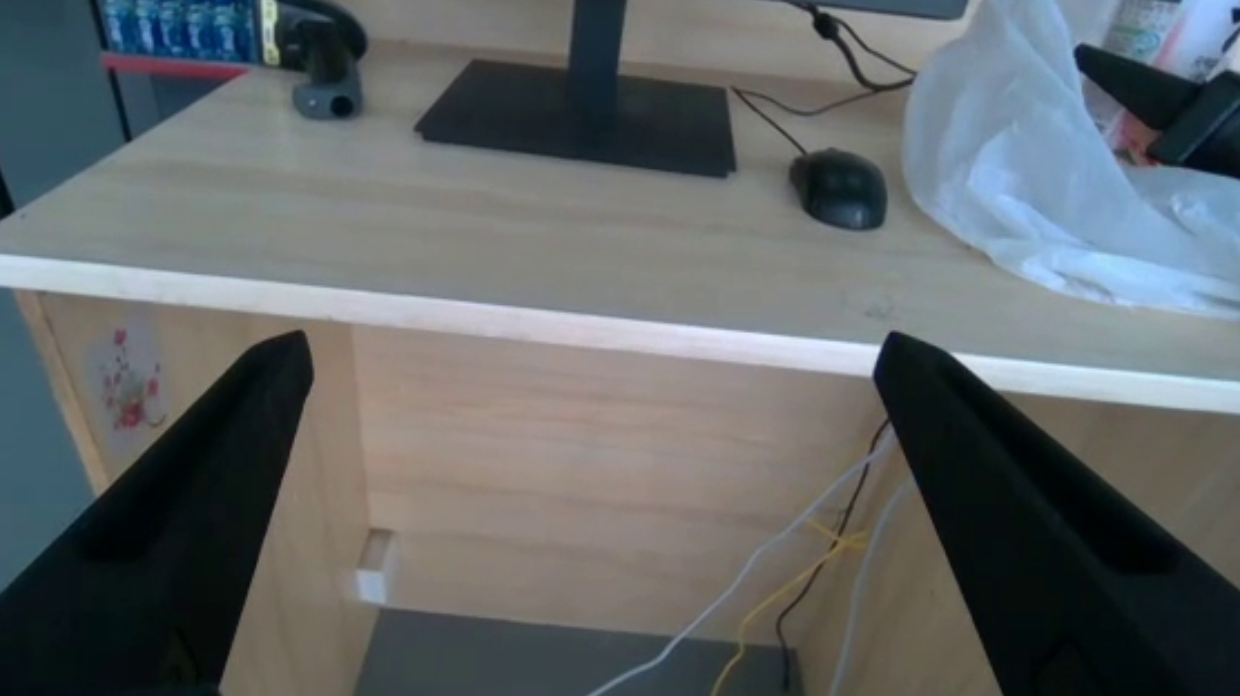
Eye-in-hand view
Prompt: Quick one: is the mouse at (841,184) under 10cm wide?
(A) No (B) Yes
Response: (B) Yes

